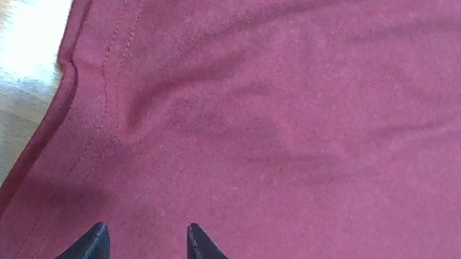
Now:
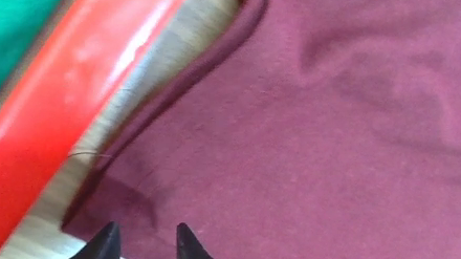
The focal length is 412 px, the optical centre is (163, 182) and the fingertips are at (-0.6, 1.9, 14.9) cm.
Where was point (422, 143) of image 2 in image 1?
[272, 157]
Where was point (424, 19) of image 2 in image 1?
[239, 57]
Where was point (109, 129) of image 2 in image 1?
out of view
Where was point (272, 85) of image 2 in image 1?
[103, 148]
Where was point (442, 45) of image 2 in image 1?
[260, 75]
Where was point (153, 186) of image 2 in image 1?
[32, 252]
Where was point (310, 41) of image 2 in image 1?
[137, 99]
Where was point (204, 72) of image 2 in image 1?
[40, 149]
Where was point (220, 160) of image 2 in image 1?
[85, 218]
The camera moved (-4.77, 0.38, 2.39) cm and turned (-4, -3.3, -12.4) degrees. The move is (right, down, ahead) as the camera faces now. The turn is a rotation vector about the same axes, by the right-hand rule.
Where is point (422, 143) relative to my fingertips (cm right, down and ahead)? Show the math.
Match in image 1: (272, 157)
Lens distortion: small
Corrected for the turn = (272, 157) rotated by (4, 3.3, 12.4) degrees = (304, 155)
Parallax in x = 304 - 422 = -118 px
Pixels from centre = 304 - 163 = 141 px
Depth = (focal length * move right - pixels from centre * move ahead) / parallax = (412 * (-4.77) - 141 * 2.39) / (-118) = (-1965.24 - 336.99) / (-118) = -2302.23 / (-118) = 19.5 cm
Right of the camera ~ 12.4 cm
Down from the camera ~ -1.9 cm
Offset = (right, down, depth) - fingertips = (12.4, -1.9, 19.5) - (-0.6, 1.9, 14.9) = (13.0, -3.8, 4.6) cm
Between the fingers? no
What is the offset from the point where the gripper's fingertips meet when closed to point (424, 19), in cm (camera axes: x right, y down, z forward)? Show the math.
Match in image 1: (239, 57)
Lens distortion: small
Corrected for the turn = (239, 57) rotated by (4, 3.3, 12.4) degrees = (295, 46)
Parallax in x = 295 - 424 = -129 px
Pixels from centre = 295 - 163 = 132 px
Depth = (focal length * move right - pixels from centre * move ahead) / parallax = (412 * (-4.77) - 132 * 2.39) / (-129) = (-1965.24 - 315.48) / (-129) = -2280.72 / (-129) = 17.7 cm
Right of the camera ~ 11.4 cm
Down from the camera ~ -7.1 cm
Offset = (right, down, depth) - fingertips = (11.4, -7.1, 17.7) - (-0.6, 1.9, 14.9) = (12.0, -9.0, 2.8) cm
Between the fingers? no
